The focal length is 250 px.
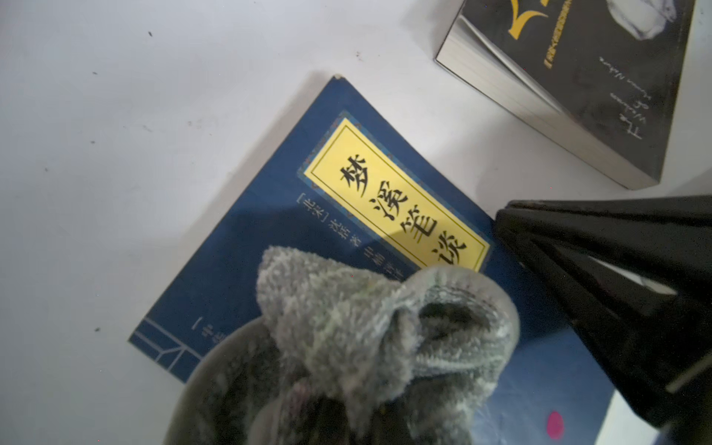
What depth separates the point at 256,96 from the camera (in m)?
0.120

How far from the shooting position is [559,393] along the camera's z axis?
124 mm

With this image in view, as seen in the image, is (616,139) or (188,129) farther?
(616,139)

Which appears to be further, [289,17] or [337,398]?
[289,17]

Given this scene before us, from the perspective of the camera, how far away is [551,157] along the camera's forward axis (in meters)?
0.146

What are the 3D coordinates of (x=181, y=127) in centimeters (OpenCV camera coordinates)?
(-7.8, -3.9, 11.2)

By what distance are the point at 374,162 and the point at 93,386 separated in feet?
0.462

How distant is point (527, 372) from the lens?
0.402 feet

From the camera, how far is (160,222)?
0.105 metres

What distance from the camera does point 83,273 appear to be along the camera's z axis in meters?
0.098

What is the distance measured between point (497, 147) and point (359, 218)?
3.55 inches

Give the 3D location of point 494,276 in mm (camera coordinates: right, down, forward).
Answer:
(71, 27, 127)

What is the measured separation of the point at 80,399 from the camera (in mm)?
93

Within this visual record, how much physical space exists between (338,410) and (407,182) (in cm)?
9.2

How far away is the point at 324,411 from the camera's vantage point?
0.218 ft

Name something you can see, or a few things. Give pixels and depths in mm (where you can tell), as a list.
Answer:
- black book [578, 100]: 133 mm
- blue book [249, 215]: 107 mm
- bunched grey cloth [366, 319]

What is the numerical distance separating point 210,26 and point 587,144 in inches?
8.18

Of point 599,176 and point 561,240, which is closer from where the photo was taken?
point 561,240
